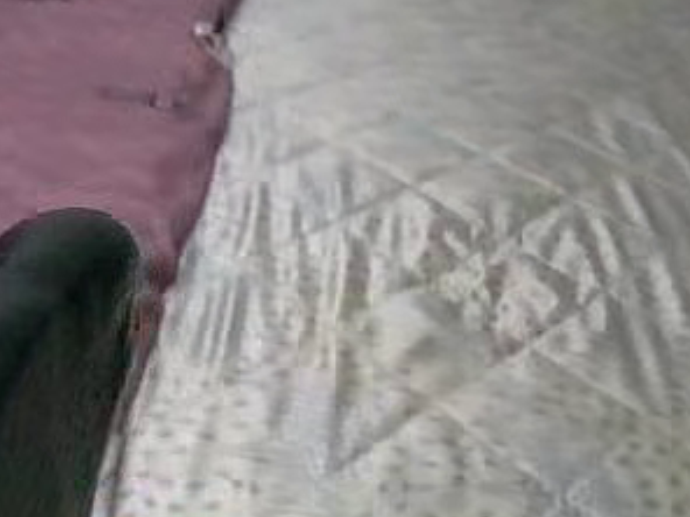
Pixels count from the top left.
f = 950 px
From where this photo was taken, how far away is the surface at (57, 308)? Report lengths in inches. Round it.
The depth is 3 inches.

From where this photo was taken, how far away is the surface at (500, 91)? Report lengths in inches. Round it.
The depth is 37 inches.

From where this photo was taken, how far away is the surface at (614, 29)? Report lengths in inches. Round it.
The depth is 43 inches.

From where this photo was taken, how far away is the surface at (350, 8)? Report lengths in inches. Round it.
The depth is 42 inches.

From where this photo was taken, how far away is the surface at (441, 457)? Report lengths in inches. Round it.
The depth is 22 inches.

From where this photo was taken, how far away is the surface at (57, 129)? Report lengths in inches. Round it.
The depth is 30 inches.

